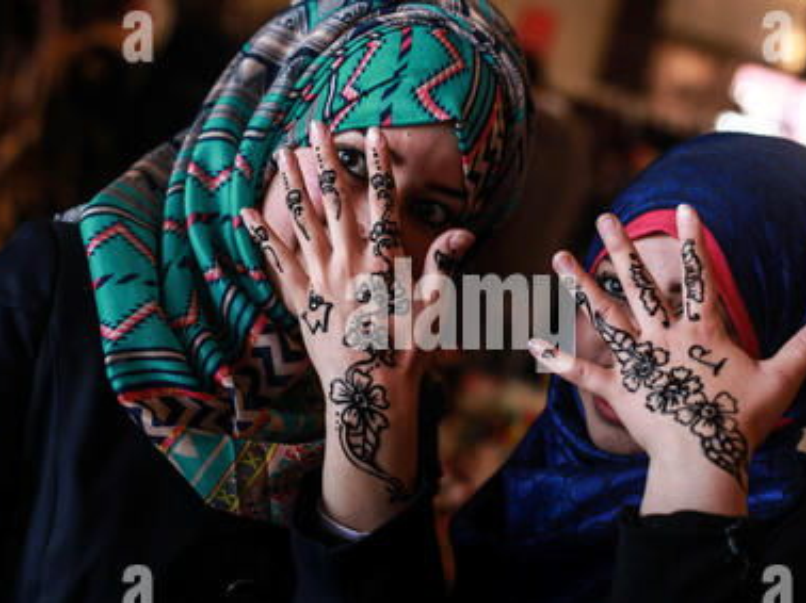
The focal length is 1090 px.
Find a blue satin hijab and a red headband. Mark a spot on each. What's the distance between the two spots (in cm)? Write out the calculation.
Blue satin hijab: at (779, 288), depth ~ 75.1 cm
Red headband: at (715, 261), depth ~ 74.9 cm
Difference in the image plane ~ 4.8 cm
Depth difference = 75.1 - 74.9 = 0.2 cm
Straight-line distance = sqrt(difference in the image plane**2 + depth difference**2) = sqrt(4.8**2 + 0.2**2) = 4.8 cm
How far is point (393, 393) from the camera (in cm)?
68.4
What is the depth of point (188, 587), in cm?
73.1
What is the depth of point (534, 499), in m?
0.812
